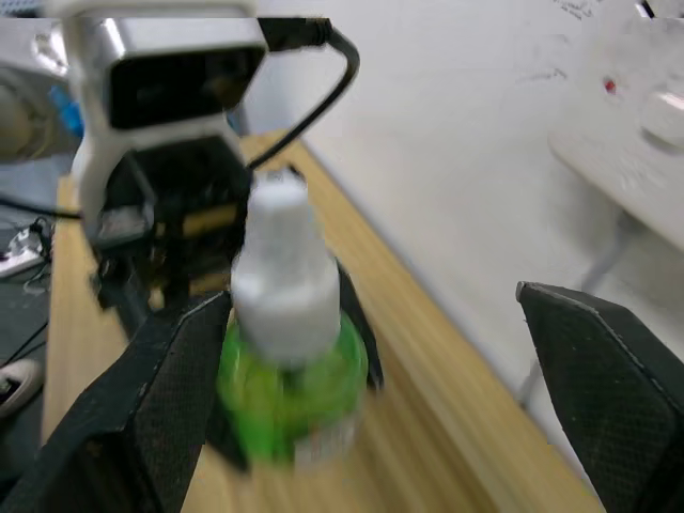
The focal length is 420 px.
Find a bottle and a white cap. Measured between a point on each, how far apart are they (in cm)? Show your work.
Bottle: pixel (293, 368), depth ≈ 10.5 cm
White cap: pixel (285, 275), depth ≈ 9.2 cm
Difference across the image ≈ 2.4 cm
Depth difference = 10.5 - 9.2 = 1.3 cm
Straight-line distance = √(difference across the image² + depth difference²) = √(2.4² + 1.3²) = 2.7 cm
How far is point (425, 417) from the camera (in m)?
0.280
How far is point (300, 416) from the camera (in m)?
0.106
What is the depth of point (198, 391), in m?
0.076
